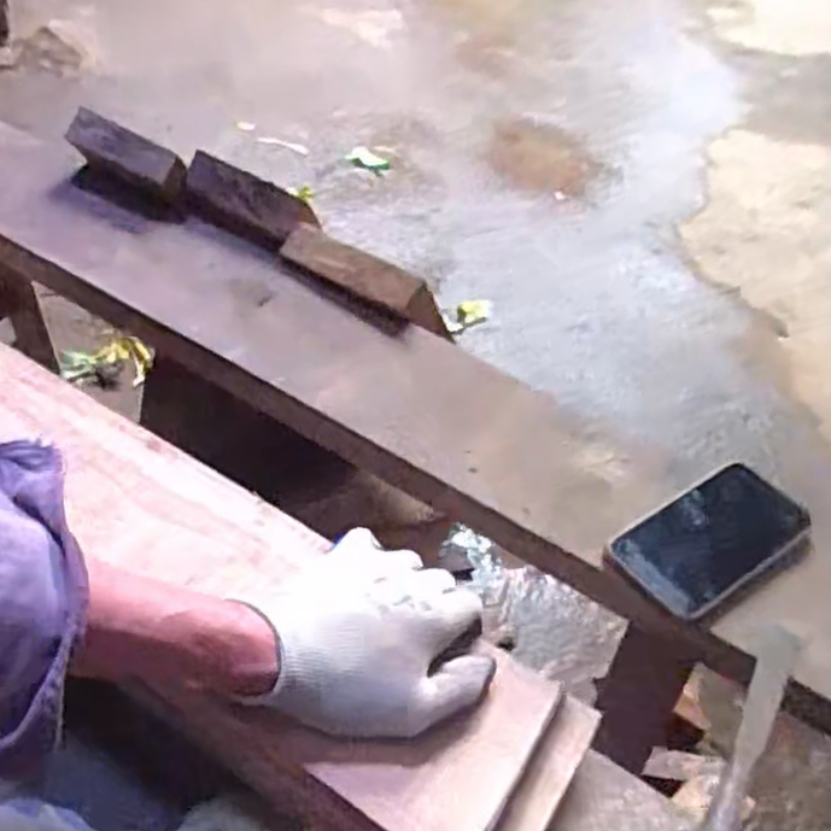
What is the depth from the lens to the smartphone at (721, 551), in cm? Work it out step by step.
Opposite edges: (640, 591), (787, 494)
True size across the view ≈ 12.6 cm
Size in the image = √((787 − 640)² + (591 − 494)²) = 176 px
Focal length ≈ 850 px
Depth = focal length × true size ÷ size in the image = 850 × 12.6 ÷ 176 = 60.9 cm
